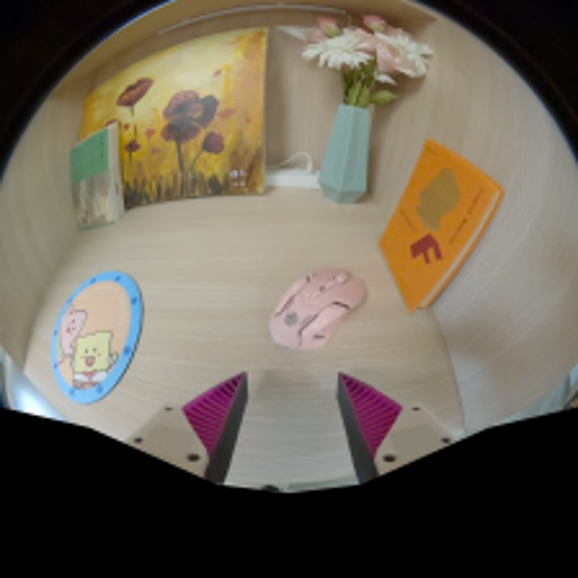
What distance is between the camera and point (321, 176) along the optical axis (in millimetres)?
387

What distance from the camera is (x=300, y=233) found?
0.350 meters

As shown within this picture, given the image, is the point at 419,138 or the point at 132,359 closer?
the point at 132,359

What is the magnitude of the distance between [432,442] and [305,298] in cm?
17.5

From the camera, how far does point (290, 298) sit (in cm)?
22.7

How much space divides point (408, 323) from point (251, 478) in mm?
244

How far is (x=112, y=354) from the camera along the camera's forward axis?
7.79 inches

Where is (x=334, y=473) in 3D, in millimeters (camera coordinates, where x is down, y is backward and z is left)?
(164, -144, -39)

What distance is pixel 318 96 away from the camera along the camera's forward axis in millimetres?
343

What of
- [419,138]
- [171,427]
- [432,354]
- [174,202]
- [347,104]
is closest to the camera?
[171,427]

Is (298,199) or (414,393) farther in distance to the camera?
(298,199)

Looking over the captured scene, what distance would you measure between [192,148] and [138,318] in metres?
0.325

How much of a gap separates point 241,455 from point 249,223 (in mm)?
331

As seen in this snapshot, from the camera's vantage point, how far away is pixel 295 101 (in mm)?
354

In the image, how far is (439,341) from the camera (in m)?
0.232

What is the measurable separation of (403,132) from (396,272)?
248mm

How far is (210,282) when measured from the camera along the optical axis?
0.914 ft

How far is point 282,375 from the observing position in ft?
0.682

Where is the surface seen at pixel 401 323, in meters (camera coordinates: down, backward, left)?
(0.043, -0.250, -0.137)

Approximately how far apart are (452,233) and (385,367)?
0.158m

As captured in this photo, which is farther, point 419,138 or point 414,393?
point 419,138

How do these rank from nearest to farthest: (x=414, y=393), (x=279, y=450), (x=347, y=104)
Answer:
(x=279, y=450), (x=414, y=393), (x=347, y=104)

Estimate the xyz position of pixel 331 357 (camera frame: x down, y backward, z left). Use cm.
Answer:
(7.1, -22.2, -4.3)
